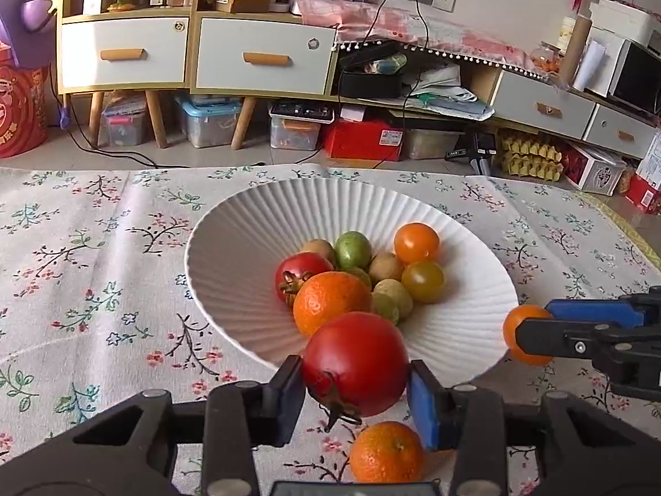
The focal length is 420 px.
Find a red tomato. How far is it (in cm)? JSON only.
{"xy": [355, 371], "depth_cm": 13.1}
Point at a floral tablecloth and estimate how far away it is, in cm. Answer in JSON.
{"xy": [55, 291], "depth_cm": 23.4}
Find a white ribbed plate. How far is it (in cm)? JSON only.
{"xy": [232, 234], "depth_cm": 27.1}
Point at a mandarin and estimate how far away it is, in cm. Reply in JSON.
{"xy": [386, 453], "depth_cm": 18.1}
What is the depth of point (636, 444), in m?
0.064
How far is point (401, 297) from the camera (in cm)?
26.0
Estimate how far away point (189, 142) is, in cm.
116.7
